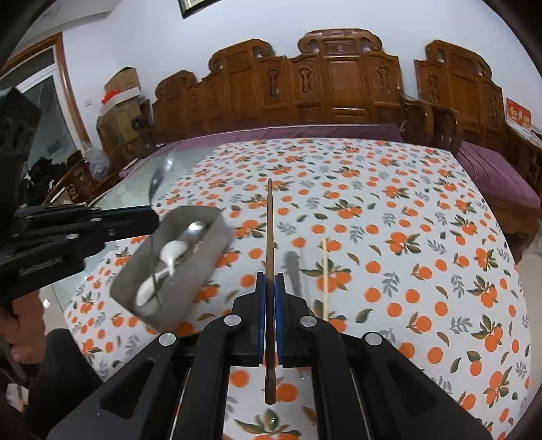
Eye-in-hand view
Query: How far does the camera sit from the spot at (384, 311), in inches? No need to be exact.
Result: Roughly 8in from the viewpoint.
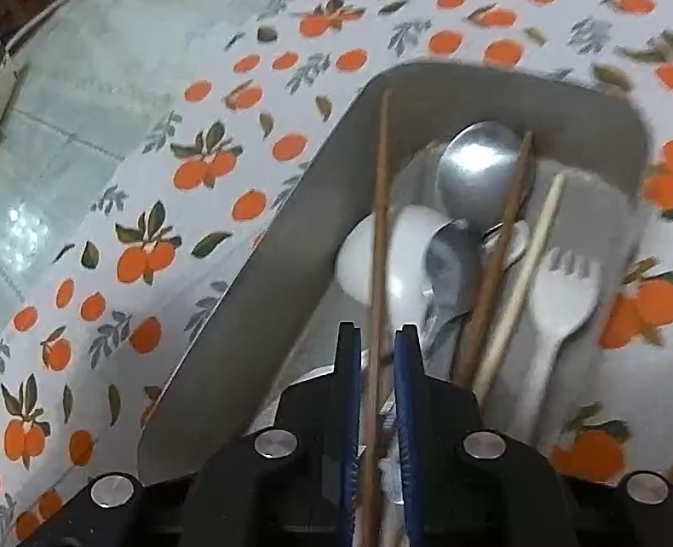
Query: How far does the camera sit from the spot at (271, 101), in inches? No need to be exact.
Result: Roughly 13in from the viewpoint.
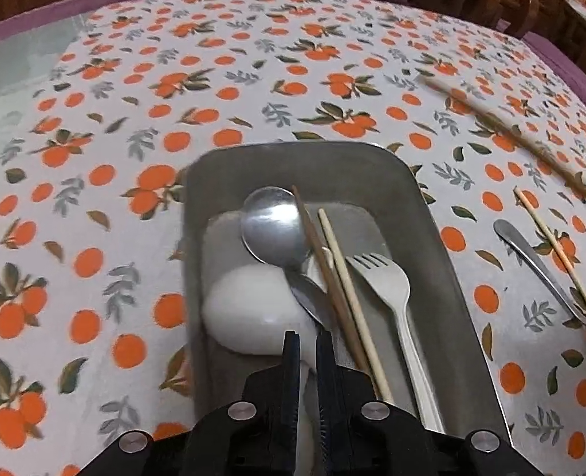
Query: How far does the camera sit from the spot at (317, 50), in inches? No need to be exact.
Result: Roughly 14in from the viewpoint.
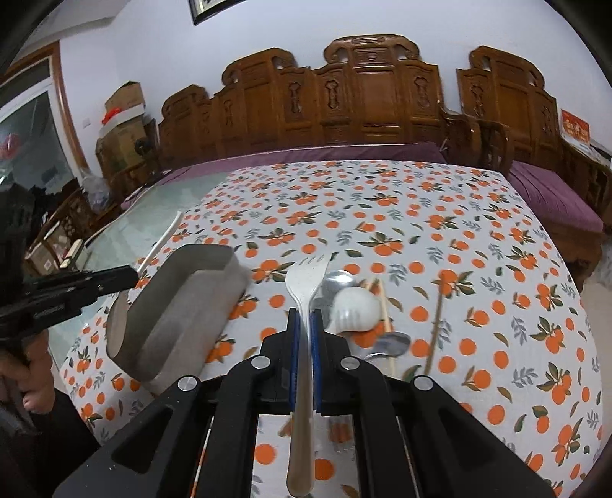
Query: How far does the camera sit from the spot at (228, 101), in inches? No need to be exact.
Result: Roughly 50in from the viewpoint.
